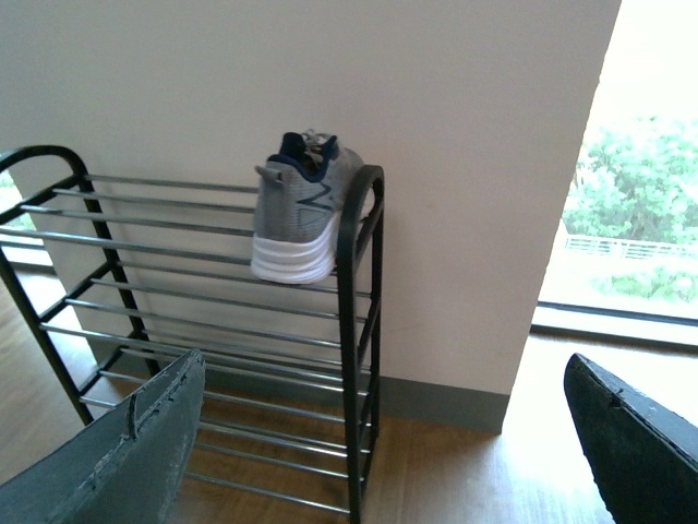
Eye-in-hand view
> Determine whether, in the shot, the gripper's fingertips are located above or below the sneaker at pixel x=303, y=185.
Below
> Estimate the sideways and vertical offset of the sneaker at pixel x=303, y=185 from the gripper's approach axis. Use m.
Left by 0.050 m; down by 0.062 m
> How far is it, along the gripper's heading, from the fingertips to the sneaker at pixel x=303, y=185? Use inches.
11.8 in
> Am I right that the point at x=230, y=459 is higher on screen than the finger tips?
No
